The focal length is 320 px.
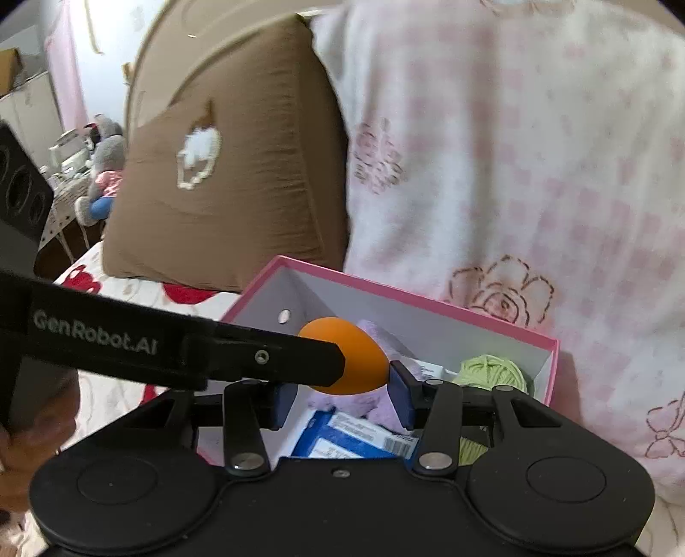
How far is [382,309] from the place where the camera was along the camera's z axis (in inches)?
11.64

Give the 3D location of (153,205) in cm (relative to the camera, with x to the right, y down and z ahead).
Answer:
(-33.0, -15.9, 47.4)

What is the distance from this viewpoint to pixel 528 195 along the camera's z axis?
0.636 ft

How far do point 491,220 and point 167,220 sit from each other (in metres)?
0.467

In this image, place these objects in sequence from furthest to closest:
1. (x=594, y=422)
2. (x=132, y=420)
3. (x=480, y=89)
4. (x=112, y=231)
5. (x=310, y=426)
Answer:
(x=112, y=231), (x=310, y=426), (x=594, y=422), (x=480, y=89), (x=132, y=420)

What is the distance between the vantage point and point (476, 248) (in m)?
0.237

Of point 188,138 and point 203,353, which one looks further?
point 188,138

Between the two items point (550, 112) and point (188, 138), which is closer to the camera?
point (550, 112)

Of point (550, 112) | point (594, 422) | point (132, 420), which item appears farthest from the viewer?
point (594, 422)

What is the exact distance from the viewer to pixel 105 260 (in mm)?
581

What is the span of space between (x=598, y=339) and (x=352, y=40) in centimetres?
33.2

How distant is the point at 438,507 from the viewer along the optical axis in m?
0.044

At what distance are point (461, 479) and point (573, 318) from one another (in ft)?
0.735

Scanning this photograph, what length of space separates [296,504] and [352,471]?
0.045 feet

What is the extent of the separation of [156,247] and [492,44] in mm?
548

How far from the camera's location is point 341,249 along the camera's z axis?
381mm

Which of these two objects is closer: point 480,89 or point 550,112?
point 550,112

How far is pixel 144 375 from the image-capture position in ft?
0.210

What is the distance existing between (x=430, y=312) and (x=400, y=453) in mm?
122

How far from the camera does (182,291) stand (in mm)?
497

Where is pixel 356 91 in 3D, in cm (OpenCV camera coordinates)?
(1.4, -18.7, 24.6)

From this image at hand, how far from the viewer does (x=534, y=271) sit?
216 mm

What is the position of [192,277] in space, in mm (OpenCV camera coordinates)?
(-237, -31, 472)
